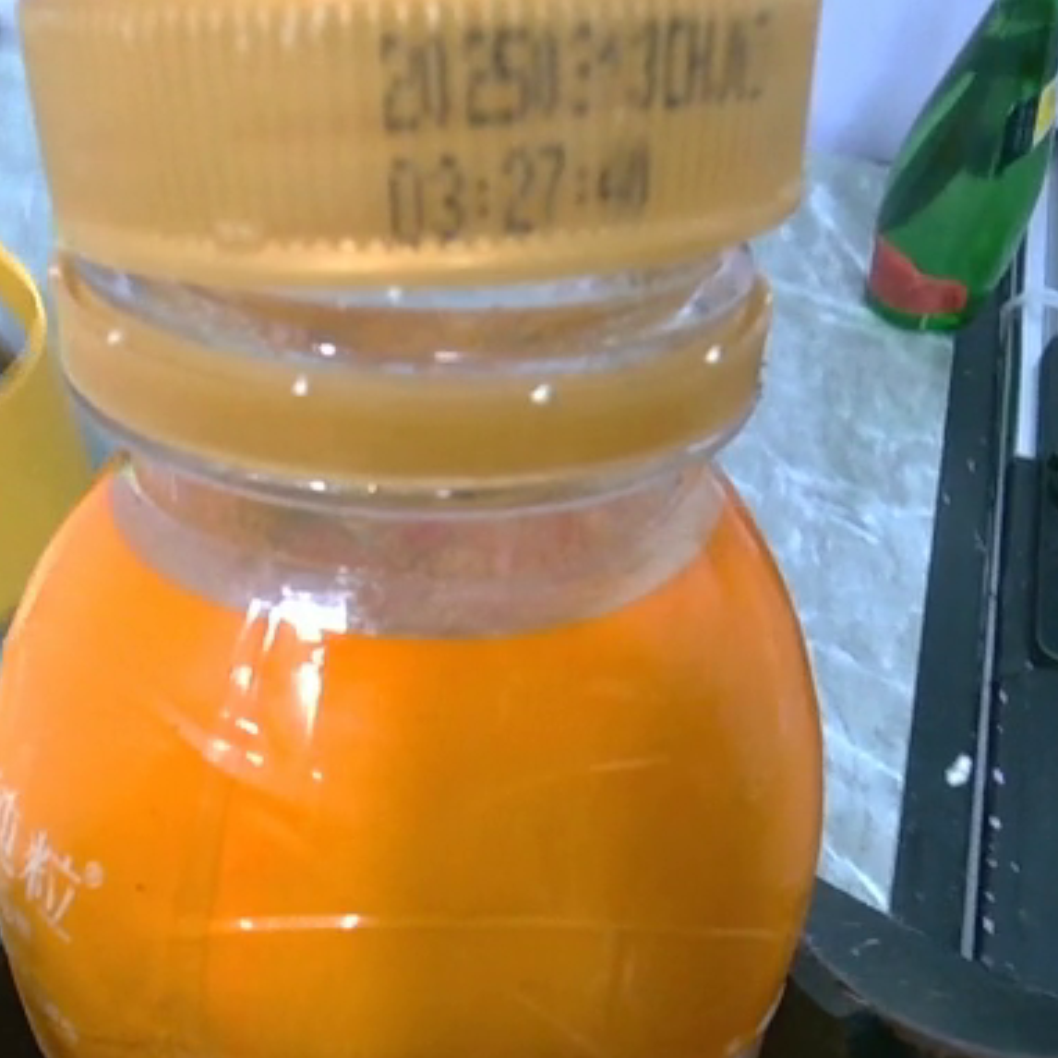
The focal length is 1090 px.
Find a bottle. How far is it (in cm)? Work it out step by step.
Location: (962, 184)
Edges: (912, 133), (1041, 184)
Size in pixels = √((1041 - 912)² + (184 - 133)²) = 139 px
Physical size ≈ 6.3 cm
Distance from the camera = focal length · physical size / size in pixels = 1090 · 6.3 / 139 = 49.4 cm
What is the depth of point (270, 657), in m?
0.062
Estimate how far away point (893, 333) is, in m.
0.555
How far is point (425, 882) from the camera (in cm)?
6.2
